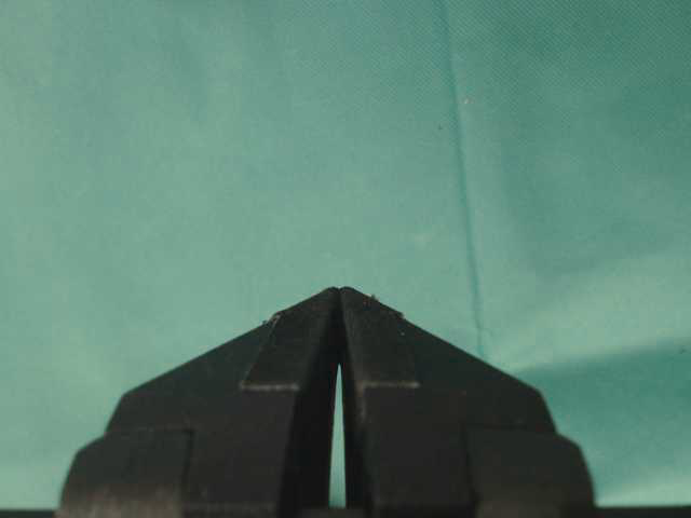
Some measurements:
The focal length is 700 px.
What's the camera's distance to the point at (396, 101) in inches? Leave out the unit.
11.1
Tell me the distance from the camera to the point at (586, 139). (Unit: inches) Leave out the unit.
11.5
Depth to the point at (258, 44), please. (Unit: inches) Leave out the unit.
10.7
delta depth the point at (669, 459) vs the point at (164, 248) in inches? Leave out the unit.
1.8
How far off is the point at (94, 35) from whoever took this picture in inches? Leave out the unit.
10.5
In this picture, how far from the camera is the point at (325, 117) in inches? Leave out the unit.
11.1
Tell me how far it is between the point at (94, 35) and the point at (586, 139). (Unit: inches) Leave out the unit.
7.9
